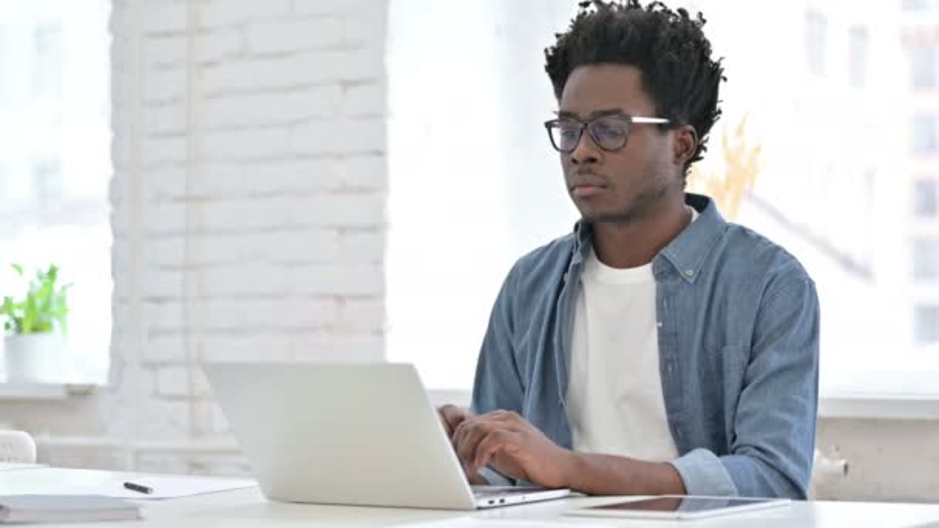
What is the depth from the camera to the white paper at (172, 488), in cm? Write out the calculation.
Edges: (102, 480), (256, 485)
Actual size across the view: about 20.1 cm
Size in pixels = sqrt((256 - 102)^2 + (485 - 480)^2) = 154 px
Focal length: about 2490 px
Depth = focal length * actual size / size in pixels = 2490 * 20.1 / 154 = 325.0 cm
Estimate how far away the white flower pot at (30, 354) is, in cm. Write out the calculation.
Edges: (4, 357), (64, 357)
Actual size across the view: about 15.2 cm
Size in pixels = 64 - 4 = 60 px
Depth = focal length * actual size / size in pixels = 2490 * 15.2 / 60 = 630.8 cm
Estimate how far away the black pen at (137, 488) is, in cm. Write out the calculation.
Edges: (122, 483), (152, 491)
Actual size across the view: about 3.9 cm
Size in pixels = sqrt((152 - 122)^2 + (491 - 483)^2) = 31 px
Depth = focal length * actual size / size in pixels = 2490 * 3.9 / 31 = 313.3 cm
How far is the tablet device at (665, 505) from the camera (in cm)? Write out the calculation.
Edges: (566, 512), (790, 502)
Actual size across the view: about 24.1 cm
Size in pixels = sqrt((790 - 566)^2 + (512 - 502)^2) = 224 px
Depth = focal length * actual size / size in pixels = 2490 * 24.1 / 224 = 267.9 cm
